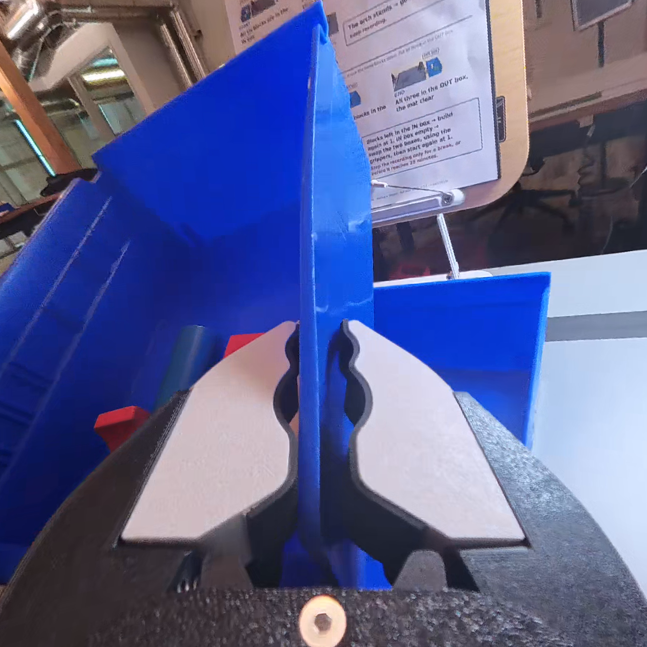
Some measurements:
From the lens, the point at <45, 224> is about 10.5 inches away.
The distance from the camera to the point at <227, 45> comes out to 186.9 inches.
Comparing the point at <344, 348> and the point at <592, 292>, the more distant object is the point at <592, 292>.
